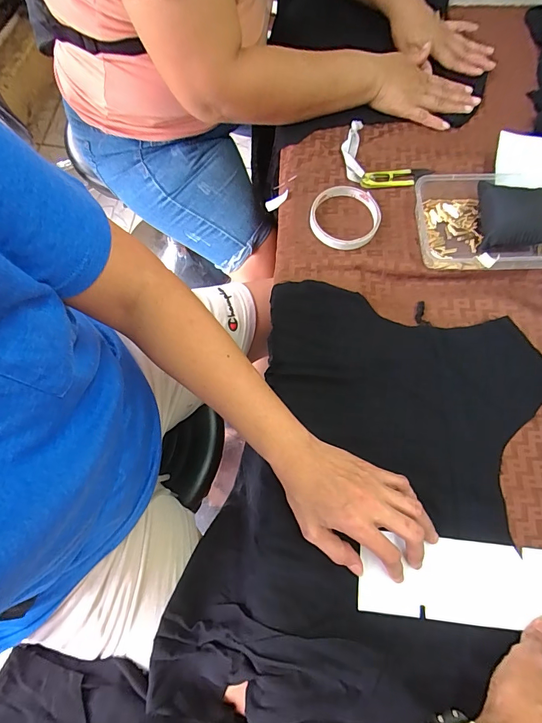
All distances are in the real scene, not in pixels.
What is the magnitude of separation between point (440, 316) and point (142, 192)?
53.8 cm

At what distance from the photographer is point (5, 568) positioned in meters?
0.23

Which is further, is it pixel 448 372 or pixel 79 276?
pixel 448 372

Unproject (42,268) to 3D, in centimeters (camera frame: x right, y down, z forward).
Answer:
(-15.9, -6.5, 25.8)

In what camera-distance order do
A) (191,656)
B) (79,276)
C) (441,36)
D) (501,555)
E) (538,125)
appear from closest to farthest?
(79,276) → (501,555) → (191,656) → (538,125) → (441,36)

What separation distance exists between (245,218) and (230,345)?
40.8 centimetres

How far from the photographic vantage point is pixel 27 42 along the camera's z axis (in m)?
1.29

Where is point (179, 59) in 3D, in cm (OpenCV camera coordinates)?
(-10.1, -33.2, 40.8)

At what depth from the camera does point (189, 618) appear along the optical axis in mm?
425

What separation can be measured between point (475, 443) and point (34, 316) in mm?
421

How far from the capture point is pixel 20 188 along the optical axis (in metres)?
0.23

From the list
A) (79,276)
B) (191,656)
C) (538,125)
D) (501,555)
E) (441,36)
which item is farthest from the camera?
(441,36)

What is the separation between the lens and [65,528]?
282mm

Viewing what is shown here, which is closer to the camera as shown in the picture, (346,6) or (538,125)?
(538,125)

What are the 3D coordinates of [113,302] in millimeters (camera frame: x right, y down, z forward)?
(-135, -51, 317)

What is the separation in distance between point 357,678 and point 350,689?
0.42 inches

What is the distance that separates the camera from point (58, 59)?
1.760 feet

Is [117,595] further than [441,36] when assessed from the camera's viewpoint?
No

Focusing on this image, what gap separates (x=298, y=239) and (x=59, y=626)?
1.737 feet

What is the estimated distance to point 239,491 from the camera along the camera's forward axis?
22.59 inches

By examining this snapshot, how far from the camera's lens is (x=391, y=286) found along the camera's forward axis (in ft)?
1.47

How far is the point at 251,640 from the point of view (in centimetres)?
35.4

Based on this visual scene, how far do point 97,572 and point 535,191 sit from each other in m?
0.68
